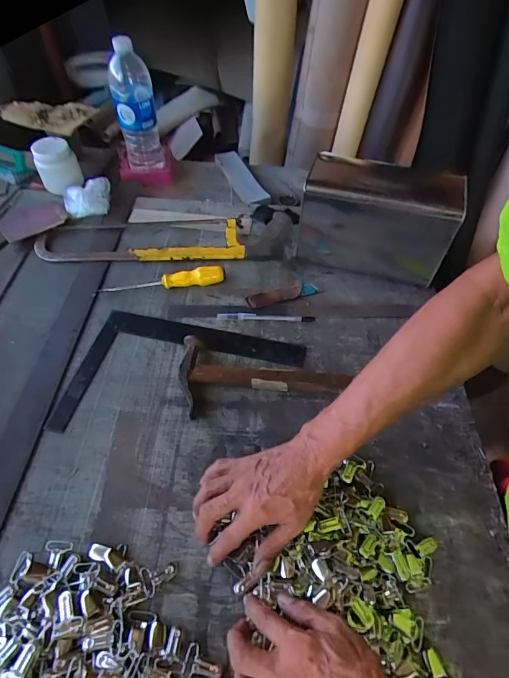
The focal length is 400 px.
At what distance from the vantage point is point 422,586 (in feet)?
1.325

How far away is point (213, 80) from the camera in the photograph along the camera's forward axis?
1515 mm

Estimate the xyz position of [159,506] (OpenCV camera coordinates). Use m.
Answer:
(-0.109, 0.193, 0.455)

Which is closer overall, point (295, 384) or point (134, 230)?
point (295, 384)

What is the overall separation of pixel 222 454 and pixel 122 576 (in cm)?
16.5

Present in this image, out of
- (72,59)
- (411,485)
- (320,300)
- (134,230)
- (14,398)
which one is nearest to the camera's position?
(411,485)

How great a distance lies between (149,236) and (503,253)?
2.013ft

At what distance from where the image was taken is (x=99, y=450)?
49.4 cm

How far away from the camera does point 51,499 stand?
459mm

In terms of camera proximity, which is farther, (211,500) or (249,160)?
(249,160)

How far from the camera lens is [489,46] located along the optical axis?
1022 millimetres

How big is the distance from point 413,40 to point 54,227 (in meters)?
1.056

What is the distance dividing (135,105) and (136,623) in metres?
0.845

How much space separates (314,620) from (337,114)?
4.724 ft

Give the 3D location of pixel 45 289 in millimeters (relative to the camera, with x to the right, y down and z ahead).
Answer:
(-352, -83, 664)

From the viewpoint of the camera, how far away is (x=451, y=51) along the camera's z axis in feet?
3.316

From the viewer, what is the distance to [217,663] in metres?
0.369

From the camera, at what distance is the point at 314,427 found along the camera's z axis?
41.1 cm

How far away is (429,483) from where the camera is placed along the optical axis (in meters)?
0.477

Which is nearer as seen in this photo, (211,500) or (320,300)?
(211,500)

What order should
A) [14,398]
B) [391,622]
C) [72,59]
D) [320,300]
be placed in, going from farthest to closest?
[72,59], [320,300], [14,398], [391,622]

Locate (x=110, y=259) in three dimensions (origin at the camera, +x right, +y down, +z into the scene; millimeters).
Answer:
(-256, -140, 700)

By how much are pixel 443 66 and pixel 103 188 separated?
94.0 centimetres
